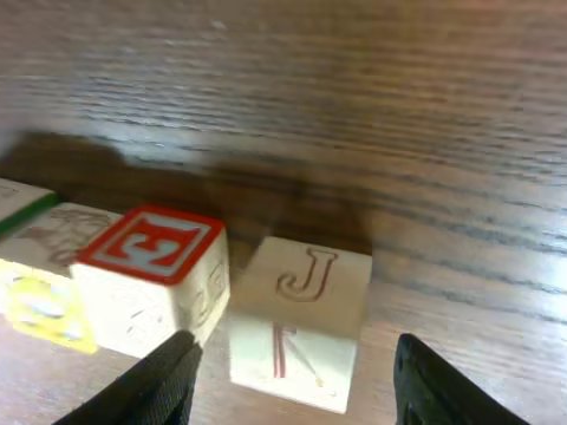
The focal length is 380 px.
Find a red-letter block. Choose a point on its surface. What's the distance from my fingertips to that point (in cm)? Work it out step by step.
Where the fingertips would meet: at (292, 351), depth ~ 9.5 cm
Red-letter block: at (150, 269), depth ~ 9.2 cm
Forward = object depth - fingertip depth = 9.2 - 9.5 = -0.3 cm
Right of the fingertips ~ -3.4 cm
Down from the fingertips ~ -2.1 cm
Distance = sqrt(forward**2 + right**2 + down**2) = sqrt((-0.3)**2 + (-3.4)**2 + (-2.1)**2) = 4.0 cm
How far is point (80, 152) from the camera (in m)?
0.118
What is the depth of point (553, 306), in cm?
9.8
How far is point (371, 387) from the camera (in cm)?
13.4
